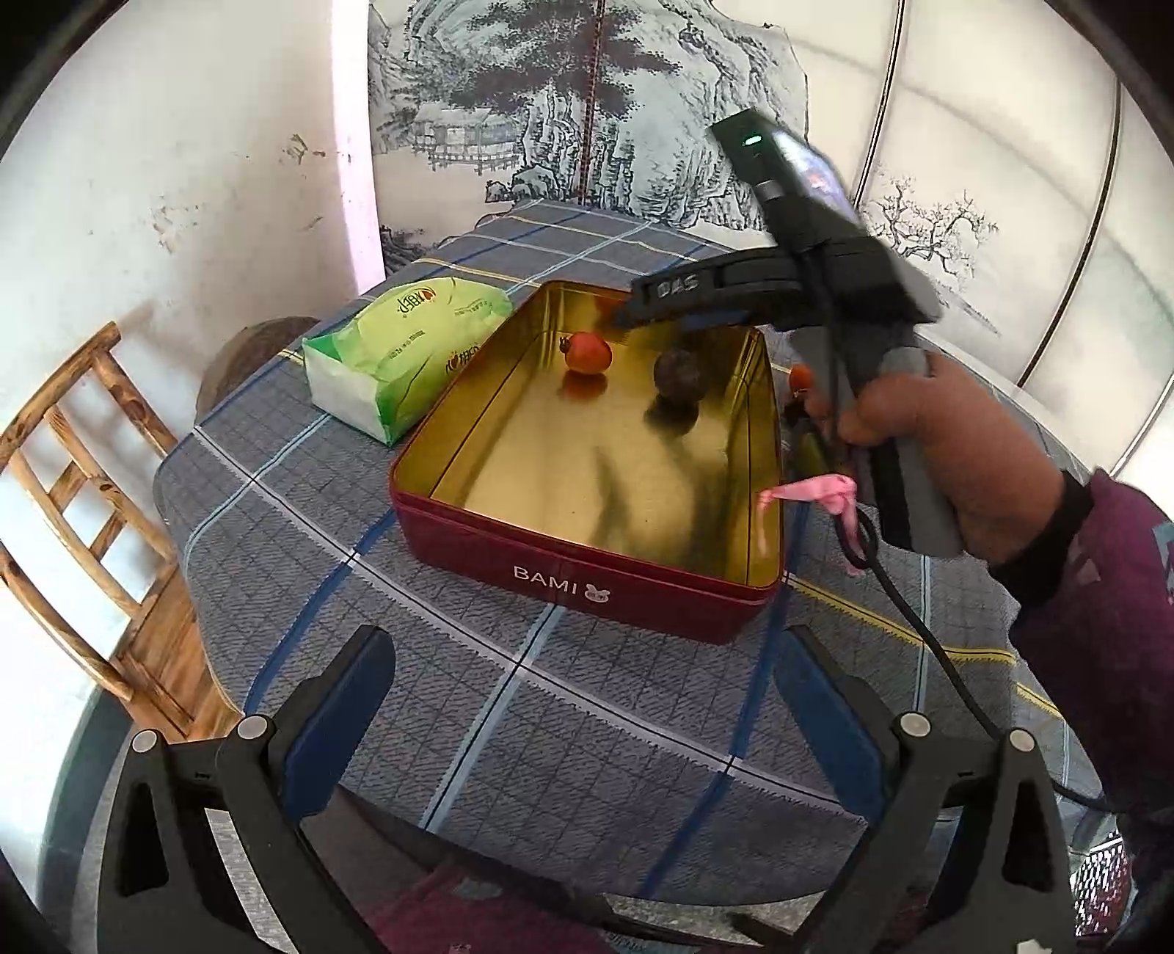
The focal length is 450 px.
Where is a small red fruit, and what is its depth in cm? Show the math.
Pixel: (588, 356)
Edges: (576, 332), (597, 374)
Apparent span = √((597 - 576)² + (374 - 332)²) = 47 px
True span ≈ 3.4 cm
Depth = focal length × true span / apparent span = 450 × 3.4 / 47 = 32.6 cm
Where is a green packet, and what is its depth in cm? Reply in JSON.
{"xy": [376, 372], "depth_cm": 23.4}
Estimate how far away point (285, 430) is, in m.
0.266
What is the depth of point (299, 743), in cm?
6.0
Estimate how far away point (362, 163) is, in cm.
71.5
